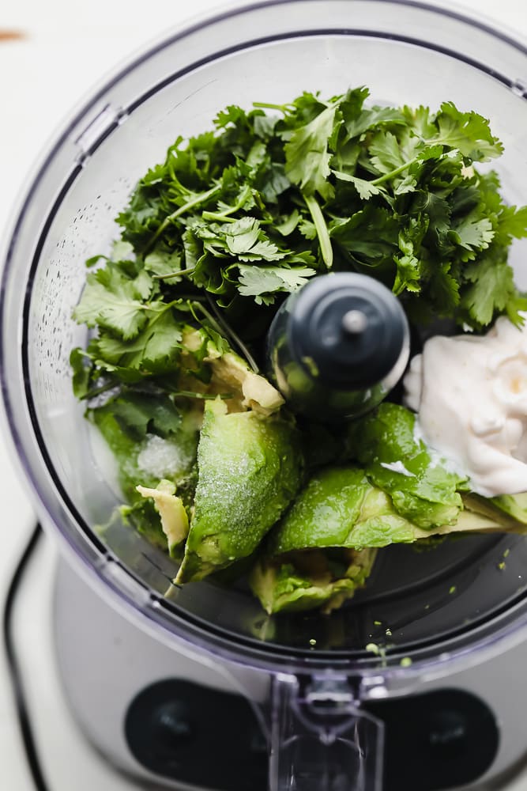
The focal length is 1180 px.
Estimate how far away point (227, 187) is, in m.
0.382
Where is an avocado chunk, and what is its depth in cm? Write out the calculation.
Pixel: (353, 517)
Edge pixels: (285, 514), (497, 522)
Apparent size = sqrt((497 - 285)^2 + (522 - 514)^2) = 212 px
True size: about 6.7 cm
Depth = focal length * true size / apparent size = 1180 * 6.7 / 212 = 37.3 cm
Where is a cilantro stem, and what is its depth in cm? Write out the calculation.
Pixel: (233, 335)
Edge pixels: (207, 294), (258, 372)
Apparent size = sqrt((258 - 207)^2 + (372 - 294)^2) = 93 px
True size: about 3.0 cm
Depth = focal length * true size / apparent size = 1180 * 3.0 / 93 = 38.1 cm
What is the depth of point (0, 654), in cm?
45.9
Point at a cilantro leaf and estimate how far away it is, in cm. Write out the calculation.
Pixel: (311, 153)
Edge pixels: (306, 193), (325, 107)
Apparent size = sqrt((325 - 306)^2 + (193 - 107)^2) = 88 px
True size: about 2.8 cm
Depth = focal length * true size / apparent size = 1180 * 2.8 / 88 = 37.5 cm
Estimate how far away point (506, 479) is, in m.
0.370
